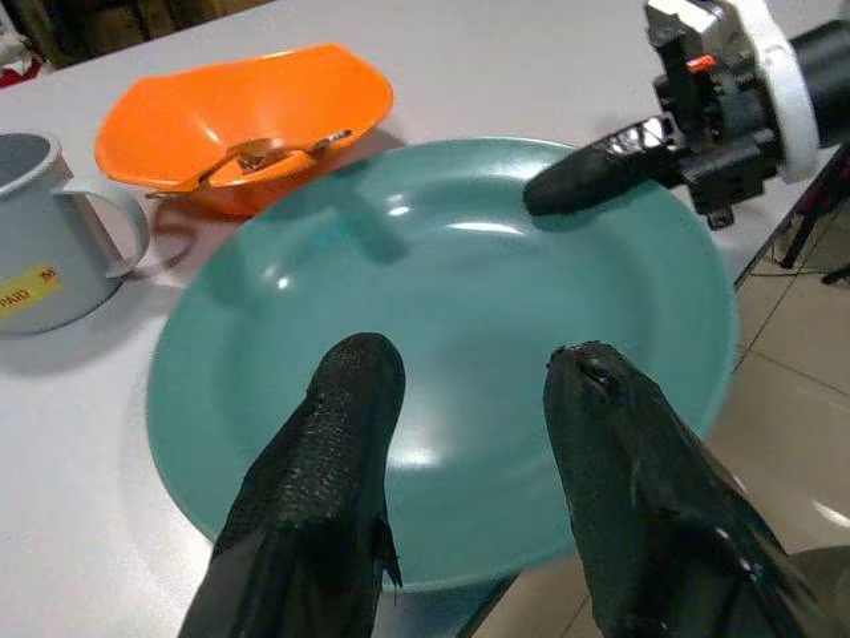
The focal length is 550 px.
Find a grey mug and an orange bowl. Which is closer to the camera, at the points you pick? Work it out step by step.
Grey mug: at (63, 266), depth: about 25.9 cm
Orange bowl: at (173, 125), depth: about 36.0 cm
Compare the depths: 25.9 < 36.0
Answer: grey mug
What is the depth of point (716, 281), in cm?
19.9
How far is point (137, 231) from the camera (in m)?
0.258
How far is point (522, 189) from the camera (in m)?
0.277
